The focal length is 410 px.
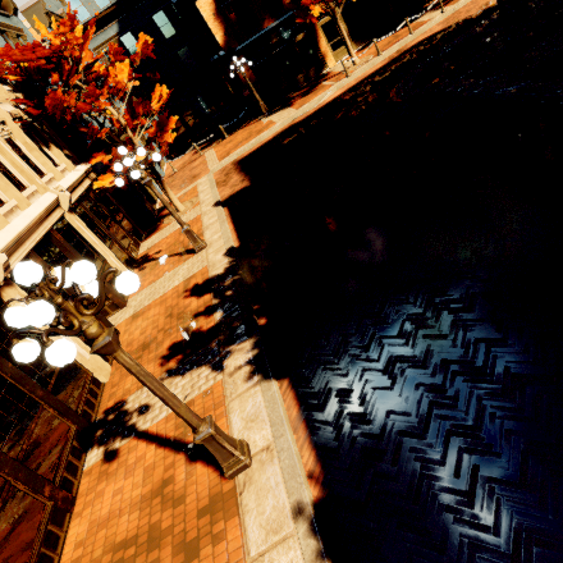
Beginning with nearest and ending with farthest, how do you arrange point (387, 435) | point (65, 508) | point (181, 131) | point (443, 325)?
point (387, 435), point (443, 325), point (65, 508), point (181, 131)

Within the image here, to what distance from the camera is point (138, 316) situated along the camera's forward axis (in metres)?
11.7

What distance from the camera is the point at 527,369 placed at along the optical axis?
4.60m

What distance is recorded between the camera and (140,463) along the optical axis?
22.8 feet

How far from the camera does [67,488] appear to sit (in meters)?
7.20

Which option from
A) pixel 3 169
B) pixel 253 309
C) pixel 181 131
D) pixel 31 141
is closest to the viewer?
pixel 253 309

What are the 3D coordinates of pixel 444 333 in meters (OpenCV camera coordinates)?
(2.27, 0.71, 5.61)

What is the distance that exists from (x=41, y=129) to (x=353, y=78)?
14373 millimetres

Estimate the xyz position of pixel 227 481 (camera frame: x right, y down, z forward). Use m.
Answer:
(-0.71, 2.67, 5.69)

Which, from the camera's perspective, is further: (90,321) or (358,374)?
(358,374)

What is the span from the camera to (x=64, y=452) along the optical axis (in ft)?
25.0

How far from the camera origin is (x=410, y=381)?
5.35 metres

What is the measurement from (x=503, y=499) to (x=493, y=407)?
3.15 ft

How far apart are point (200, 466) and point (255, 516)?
4.68 ft

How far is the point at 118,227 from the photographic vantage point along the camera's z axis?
16.4 m

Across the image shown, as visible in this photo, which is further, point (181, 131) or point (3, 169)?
point (181, 131)

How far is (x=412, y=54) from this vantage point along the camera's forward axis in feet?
58.6

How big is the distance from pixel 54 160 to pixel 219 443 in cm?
1341

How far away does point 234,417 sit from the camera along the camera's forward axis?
6.48 m

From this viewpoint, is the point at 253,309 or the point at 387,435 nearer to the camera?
the point at 387,435

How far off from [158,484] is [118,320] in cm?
678

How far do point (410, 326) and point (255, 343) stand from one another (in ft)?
9.49

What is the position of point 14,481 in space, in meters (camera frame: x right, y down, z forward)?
(-3.91, 2.93, 6.42)
